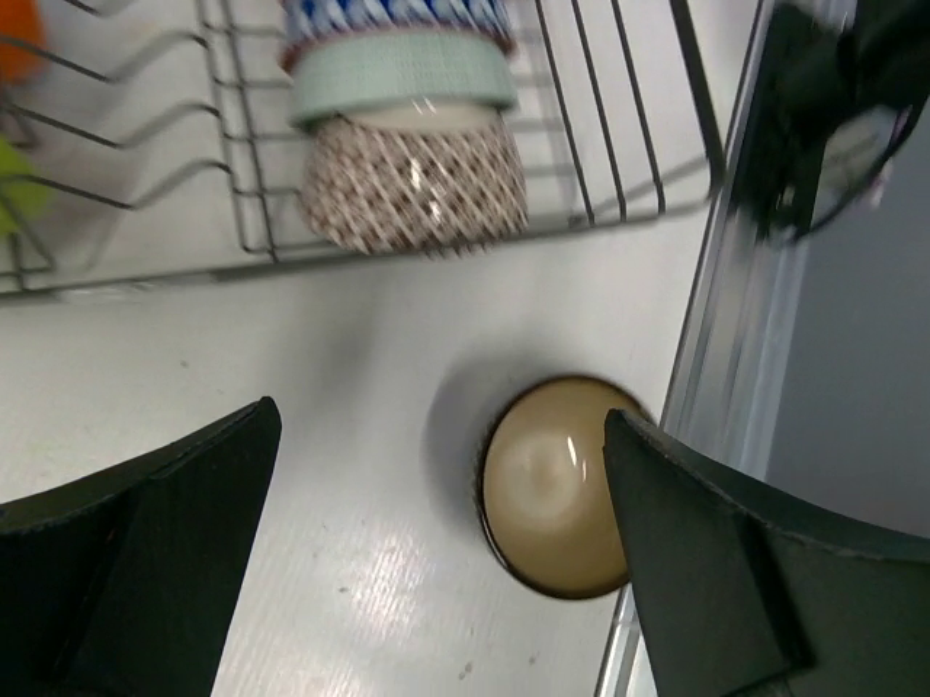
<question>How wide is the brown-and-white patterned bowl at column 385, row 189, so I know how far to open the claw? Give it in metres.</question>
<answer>About 0.049m, judging by the image.</answer>
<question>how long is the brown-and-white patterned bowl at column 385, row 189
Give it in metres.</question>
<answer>Around 0.100m long.</answer>
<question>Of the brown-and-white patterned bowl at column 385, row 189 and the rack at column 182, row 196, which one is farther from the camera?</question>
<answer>The rack, I'd say.</answer>
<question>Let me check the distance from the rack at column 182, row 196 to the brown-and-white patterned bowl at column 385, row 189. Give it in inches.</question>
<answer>It's about 5.3in.</answer>
